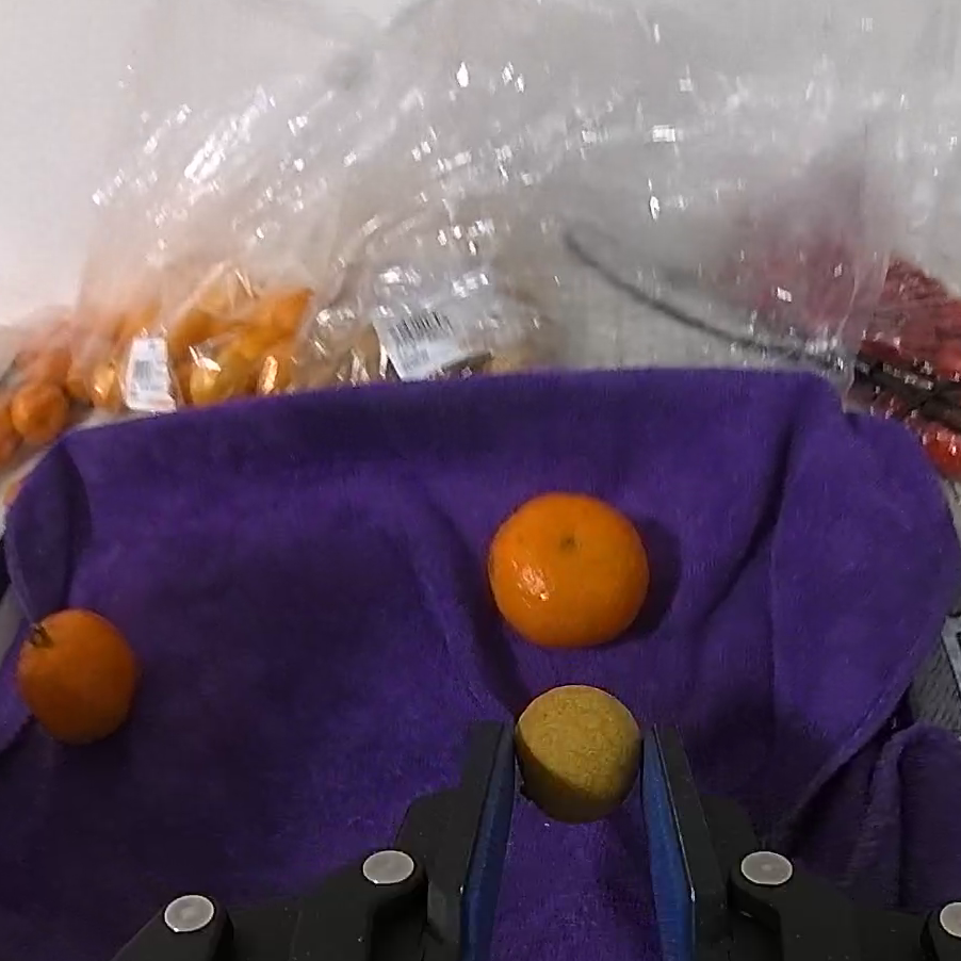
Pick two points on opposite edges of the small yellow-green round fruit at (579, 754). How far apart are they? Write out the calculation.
Actual size ≈ 2.5 cm
Opposite edges: (579, 685), (579, 823)
Size in pixels = 823 − 685 = 138 px
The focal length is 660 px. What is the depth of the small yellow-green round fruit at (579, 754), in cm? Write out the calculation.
Distance from the camera = focal length × actual size / size in pixels = 660 × 2.5 / 138 = 12.0 cm
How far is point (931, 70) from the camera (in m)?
0.224
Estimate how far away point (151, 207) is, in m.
0.227
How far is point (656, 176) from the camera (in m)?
0.168
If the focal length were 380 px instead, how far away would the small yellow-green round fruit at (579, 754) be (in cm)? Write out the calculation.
Distance from the camera = focal length × actual size / size in pixels = 380 × 2.5 / 138 = 6.9 cm
